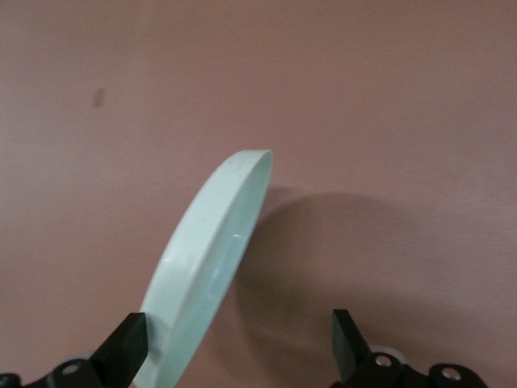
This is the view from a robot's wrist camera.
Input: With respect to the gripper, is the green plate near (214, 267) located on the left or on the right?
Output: left
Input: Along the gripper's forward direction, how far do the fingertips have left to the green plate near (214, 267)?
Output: 12 centimeters
